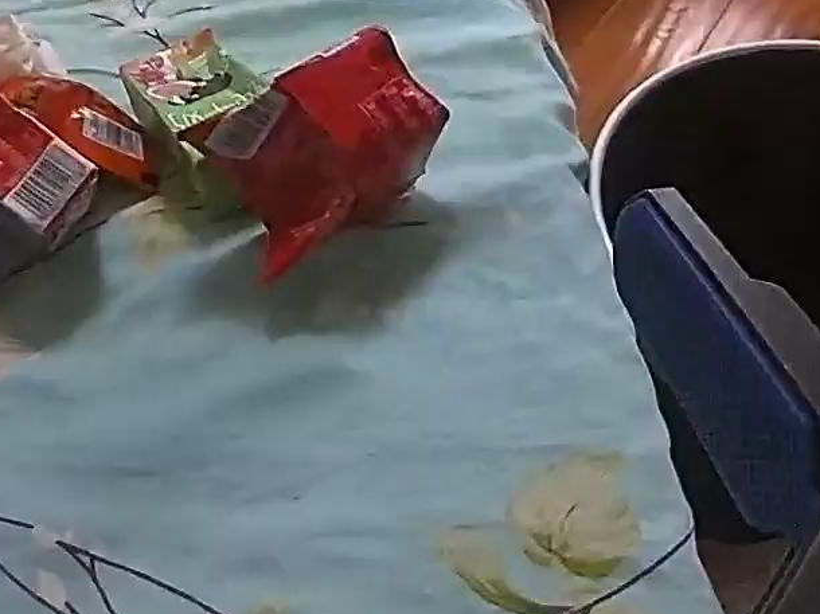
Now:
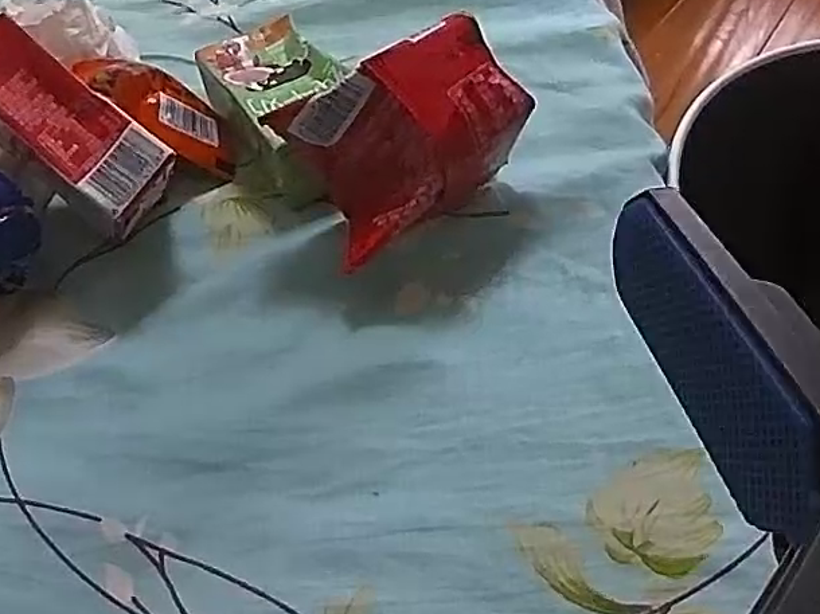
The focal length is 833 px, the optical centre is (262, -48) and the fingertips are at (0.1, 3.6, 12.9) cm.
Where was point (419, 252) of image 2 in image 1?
[338, 262]
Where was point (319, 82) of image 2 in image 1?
[239, 96]
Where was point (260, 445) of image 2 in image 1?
[186, 453]
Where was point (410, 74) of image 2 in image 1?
[324, 88]
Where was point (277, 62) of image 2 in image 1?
[199, 76]
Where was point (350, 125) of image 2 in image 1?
[265, 139]
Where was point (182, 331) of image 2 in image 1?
[108, 342]
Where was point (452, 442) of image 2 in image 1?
[373, 448]
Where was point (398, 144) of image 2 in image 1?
[313, 156]
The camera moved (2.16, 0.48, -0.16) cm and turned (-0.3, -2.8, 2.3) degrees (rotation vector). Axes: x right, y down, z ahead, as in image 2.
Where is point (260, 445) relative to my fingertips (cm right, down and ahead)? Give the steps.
Same point in image 1: (186, 453)
Lens distortion: too large to triangulate
Estimated depth ≈ 20.8 cm
Right of the camera ≈ -0.1 cm
Down from the camera ≈ 14.1 cm
From the fingertips = (right, down, depth) − fingertips = (-0.1, 14.1, 20.8) − (0.1, 3.6, 12.9) = (-0.2, 10.5, 7.9) cm
Is that point where the fingertips would close? no
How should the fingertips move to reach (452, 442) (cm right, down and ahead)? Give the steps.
Same point in image 1: (373, 448)
Lens distortion: too large to triangulate
Estimated depth ≈ 19.6 cm
Right of the camera ≈ 5.2 cm
Down from the camera ≈ 13.5 cm
From the fingertips = (right, down, depth) − fingertips = (5.2, 13.5, 19.6) − (0.1, 3.6, 12.9) = (5.1, 9.9, 6.7) cm
Is that point where the fingertips would close? no
